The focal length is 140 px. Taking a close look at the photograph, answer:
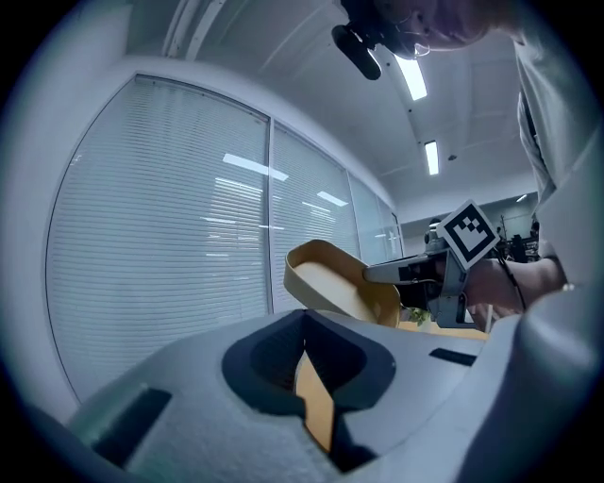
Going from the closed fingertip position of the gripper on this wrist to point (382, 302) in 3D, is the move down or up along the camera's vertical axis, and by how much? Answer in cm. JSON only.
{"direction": "down", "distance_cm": 4.1}

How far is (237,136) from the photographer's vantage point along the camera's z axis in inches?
28.39

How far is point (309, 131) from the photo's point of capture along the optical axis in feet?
4.062

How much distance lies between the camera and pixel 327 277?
23.1 cm

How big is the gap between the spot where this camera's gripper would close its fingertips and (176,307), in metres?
0.627

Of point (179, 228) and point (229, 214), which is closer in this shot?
point (179, 228)

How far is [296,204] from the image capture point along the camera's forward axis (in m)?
0.959

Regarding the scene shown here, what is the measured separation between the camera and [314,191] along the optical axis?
111.6 centimetres

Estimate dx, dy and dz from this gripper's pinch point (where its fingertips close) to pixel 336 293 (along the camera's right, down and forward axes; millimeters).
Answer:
(45, 27, 98)

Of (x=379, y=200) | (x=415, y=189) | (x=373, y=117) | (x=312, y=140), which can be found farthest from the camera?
(x=415, y=189)

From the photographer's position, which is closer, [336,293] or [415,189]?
[336,293]

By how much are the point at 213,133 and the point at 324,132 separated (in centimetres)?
132.6

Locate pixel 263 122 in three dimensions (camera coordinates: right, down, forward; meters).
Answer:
(-0.291, -0.914, 0.878)

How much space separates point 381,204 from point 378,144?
116.8 cm

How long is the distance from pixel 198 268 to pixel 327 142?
1739mm

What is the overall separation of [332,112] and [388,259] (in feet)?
8.243

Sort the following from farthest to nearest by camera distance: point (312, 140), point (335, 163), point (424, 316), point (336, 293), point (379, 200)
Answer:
point (379, 200), point (335, 163), point (312, 140), point (424, 316), point (336, 293)

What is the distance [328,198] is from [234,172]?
81.8 centimetres

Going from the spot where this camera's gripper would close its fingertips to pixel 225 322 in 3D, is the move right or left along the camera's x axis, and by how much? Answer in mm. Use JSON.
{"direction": "left", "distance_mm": 357}

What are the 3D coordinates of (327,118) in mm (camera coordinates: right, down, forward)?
(359, -1715, 1593)

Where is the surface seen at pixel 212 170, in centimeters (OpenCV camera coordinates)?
(-45.1, -36.3, 60.8)

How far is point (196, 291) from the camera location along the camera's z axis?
1.624ft

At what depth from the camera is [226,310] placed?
0.568m

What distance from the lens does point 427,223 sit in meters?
3.359

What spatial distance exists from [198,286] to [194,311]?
109mm

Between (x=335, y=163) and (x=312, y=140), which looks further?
(x=335, y=163)

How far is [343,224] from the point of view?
133.9 centimetres
